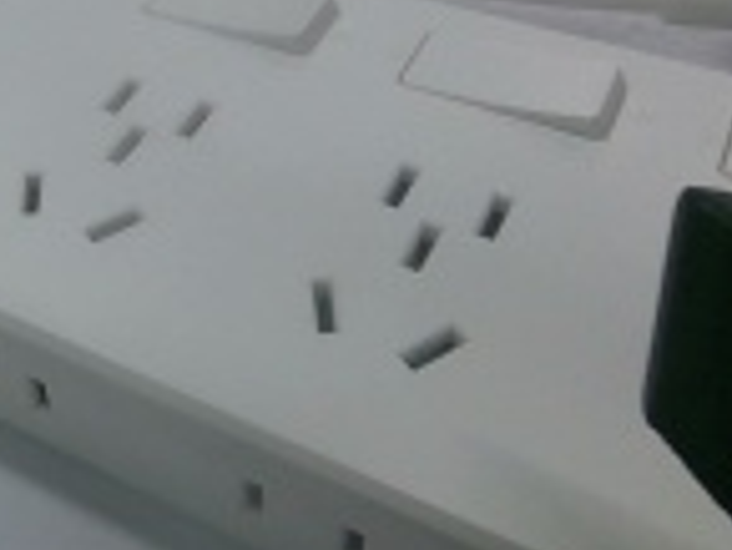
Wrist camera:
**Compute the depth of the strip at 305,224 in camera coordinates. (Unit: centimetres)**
Its depth is about 14.6 cm.

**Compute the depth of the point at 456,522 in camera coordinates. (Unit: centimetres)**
Its depth is about 12.2 cm.

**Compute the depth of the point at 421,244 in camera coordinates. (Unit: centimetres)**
Its depth is about 14.7 cm.

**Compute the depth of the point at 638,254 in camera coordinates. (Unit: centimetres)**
Its depth is about 14.6 cm.

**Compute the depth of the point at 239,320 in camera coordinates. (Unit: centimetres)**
Its depth is about 13.5 cm.

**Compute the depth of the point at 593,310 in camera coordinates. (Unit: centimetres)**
Its depth is about 14.0 cm.

